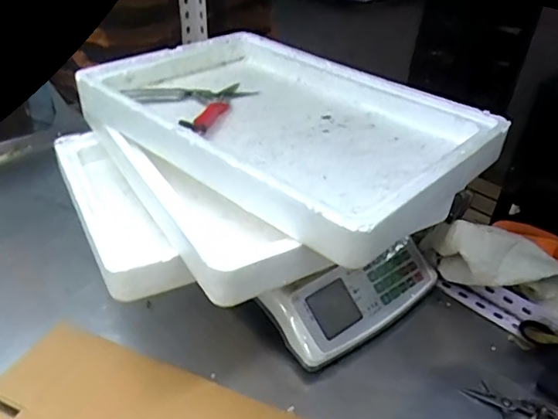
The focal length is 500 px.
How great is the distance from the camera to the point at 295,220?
43.2cm

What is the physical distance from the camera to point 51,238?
716 millimetres

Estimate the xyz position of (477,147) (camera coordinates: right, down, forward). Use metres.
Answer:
(0.202, -0.063, 0.512)

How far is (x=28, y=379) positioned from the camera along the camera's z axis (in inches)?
20.07

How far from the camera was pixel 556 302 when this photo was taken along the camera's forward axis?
0.614m

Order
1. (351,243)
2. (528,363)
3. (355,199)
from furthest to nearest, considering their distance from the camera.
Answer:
(528,363)
(355,199)
(351,243)

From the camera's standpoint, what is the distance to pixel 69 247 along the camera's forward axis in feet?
2.294

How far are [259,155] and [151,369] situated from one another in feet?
0.827

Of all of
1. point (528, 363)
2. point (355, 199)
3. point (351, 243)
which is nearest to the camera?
point (351, 243)

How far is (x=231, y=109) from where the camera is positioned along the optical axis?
635 mm

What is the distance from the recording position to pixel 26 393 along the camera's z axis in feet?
1.629

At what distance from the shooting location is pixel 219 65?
0.773m

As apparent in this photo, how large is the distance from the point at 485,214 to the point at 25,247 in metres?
1.682

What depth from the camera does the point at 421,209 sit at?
455 millimetres

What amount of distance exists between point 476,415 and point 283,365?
0.215m

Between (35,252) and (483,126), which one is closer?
(483,126)

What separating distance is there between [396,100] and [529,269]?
10.14 inches

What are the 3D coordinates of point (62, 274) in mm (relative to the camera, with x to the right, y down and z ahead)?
(-286, 86, 665)

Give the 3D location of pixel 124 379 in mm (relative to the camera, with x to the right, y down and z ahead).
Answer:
(-158, 173, 513)

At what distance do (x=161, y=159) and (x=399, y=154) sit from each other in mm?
265

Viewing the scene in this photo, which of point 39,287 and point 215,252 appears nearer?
point 215,252

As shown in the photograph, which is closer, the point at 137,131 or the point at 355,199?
the point at 355,199

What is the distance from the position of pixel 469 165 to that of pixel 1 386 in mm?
516
